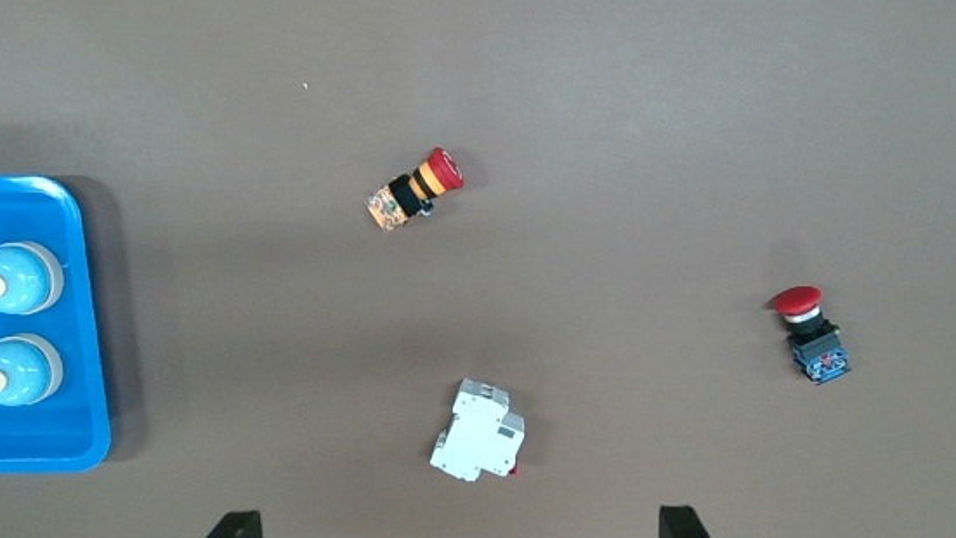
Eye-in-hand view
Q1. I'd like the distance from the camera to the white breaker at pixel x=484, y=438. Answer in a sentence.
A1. From where the picture was taken, the white breaker at pixel x=484, y=438 is about 57.4 centimetres away.

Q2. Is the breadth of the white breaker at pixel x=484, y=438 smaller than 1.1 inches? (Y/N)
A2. N

